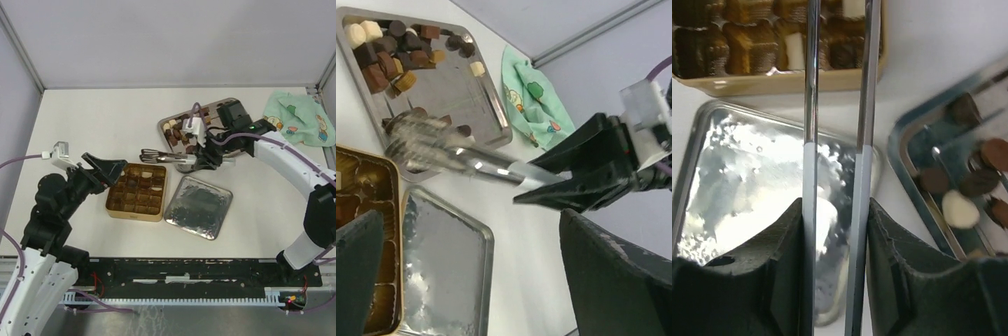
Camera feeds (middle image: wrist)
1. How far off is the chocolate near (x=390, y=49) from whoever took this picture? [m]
0.463 m.
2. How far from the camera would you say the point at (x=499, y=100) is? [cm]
71.5 cm.
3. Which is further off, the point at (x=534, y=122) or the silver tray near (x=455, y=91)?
The point at (x=534, y=122).
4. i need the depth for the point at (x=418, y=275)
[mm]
408 mm.
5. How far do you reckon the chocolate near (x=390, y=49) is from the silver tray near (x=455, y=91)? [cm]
16.4 cm.
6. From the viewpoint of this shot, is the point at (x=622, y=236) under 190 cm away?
Yes.
